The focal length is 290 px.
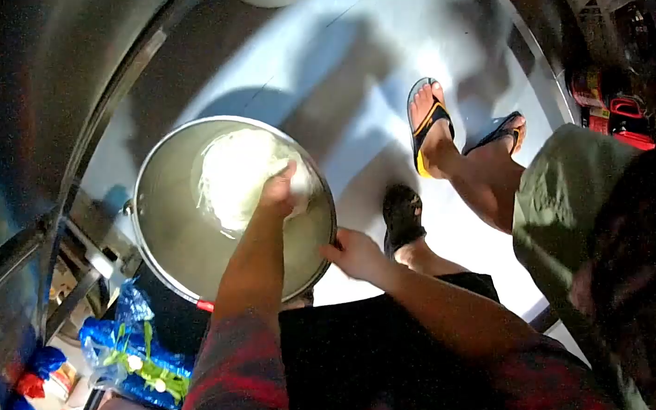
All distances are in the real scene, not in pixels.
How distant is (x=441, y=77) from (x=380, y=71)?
0.554 ft

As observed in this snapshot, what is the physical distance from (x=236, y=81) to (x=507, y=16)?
80.9 cm

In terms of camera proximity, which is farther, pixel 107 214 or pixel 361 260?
pixel 107 214

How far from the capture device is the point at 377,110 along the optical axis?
0.69m

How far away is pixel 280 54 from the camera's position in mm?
619

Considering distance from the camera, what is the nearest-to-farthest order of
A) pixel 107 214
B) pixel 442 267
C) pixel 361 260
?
pixel 361 260, pixel 442 267, pixel 107 214

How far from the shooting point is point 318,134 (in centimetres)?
70.6

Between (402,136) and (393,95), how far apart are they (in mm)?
110

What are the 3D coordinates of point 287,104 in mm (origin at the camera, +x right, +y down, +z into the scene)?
(-98, -246, 665)

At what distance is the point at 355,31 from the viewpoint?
604 millimetres

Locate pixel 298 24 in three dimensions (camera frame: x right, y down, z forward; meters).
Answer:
(-0.072, -0.443, 0.600)

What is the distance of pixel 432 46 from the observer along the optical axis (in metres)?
0.63

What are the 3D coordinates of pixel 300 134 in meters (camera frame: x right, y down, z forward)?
(-0.070, -0.176, 0.703)

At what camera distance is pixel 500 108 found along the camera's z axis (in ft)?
2.30

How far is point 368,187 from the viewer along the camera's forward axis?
2.441ft

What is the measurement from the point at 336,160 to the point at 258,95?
10.16 inches

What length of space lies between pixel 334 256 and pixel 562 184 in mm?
334

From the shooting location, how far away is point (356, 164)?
29.05 inches

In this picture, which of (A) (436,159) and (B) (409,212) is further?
(B) (409,212)

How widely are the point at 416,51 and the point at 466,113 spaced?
0.23 meters

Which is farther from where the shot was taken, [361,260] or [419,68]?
[419,68]

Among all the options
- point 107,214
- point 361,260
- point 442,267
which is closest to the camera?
point 361,260

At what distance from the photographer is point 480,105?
70.2 cm
